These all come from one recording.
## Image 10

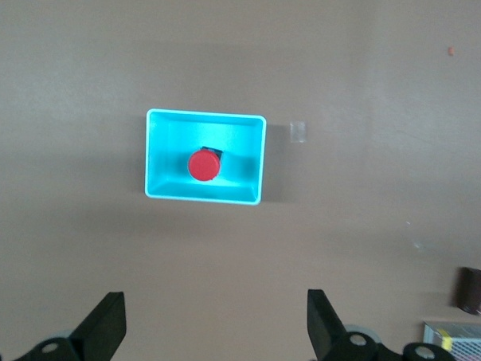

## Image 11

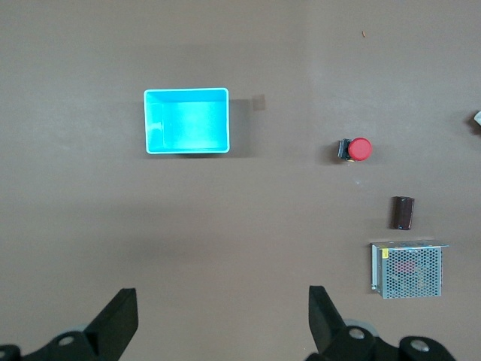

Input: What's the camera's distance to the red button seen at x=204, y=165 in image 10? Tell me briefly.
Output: Maybe 36.8 cm.
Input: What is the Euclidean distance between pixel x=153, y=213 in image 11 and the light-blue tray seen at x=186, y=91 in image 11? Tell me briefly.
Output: Estimated: 24.7 cm.
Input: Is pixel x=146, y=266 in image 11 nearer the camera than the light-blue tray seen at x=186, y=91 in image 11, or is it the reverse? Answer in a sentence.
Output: The light-blue tray seen at x=186, y=91 in image 11 sits closer.
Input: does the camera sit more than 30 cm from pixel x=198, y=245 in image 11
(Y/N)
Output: Y
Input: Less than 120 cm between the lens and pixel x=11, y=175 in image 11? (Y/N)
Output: Y
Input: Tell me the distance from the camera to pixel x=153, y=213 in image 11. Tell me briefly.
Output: Close to 58.2 cm.
